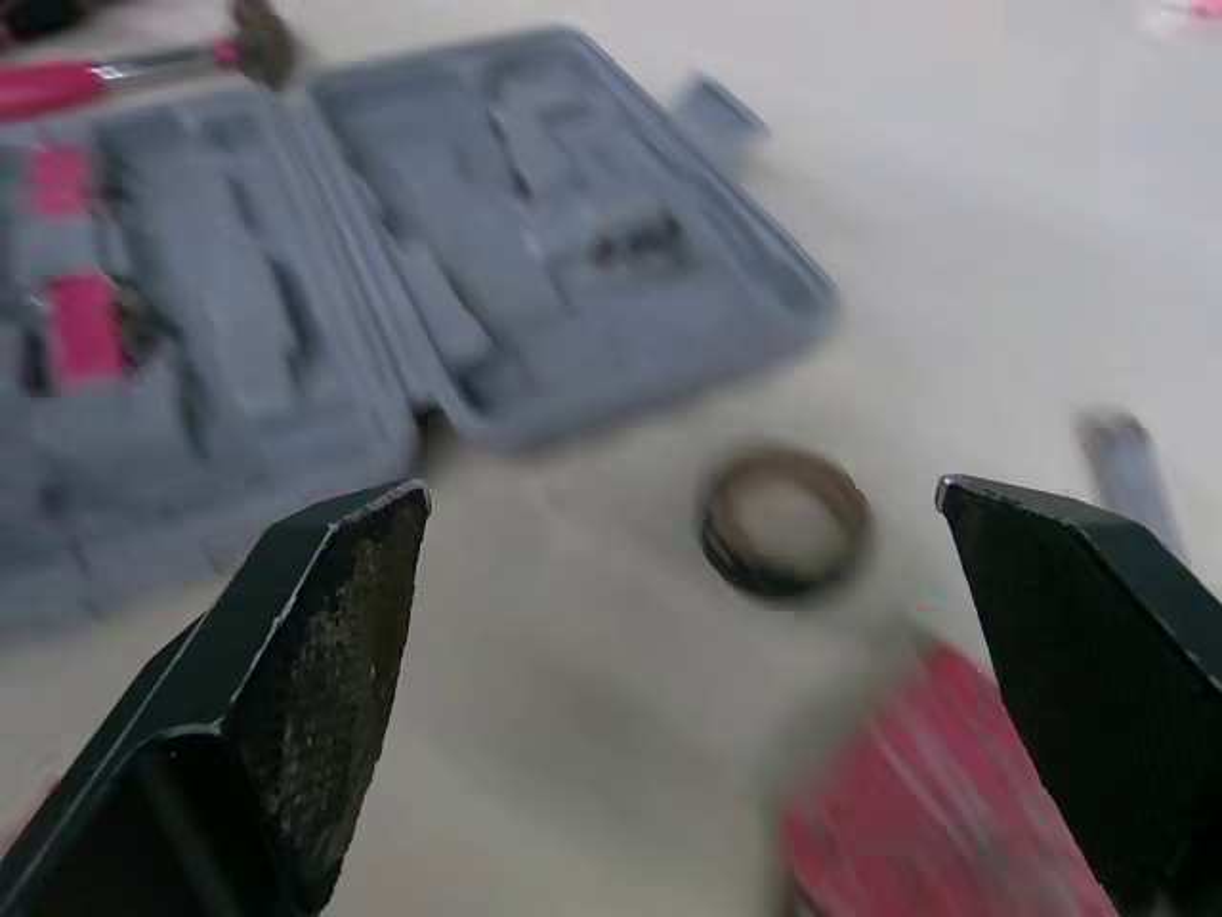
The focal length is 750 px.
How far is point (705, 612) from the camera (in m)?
0.187
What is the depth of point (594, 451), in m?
0.215
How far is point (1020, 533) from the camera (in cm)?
8.2
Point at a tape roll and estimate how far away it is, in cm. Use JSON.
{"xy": [766, 574], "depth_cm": 19.1}
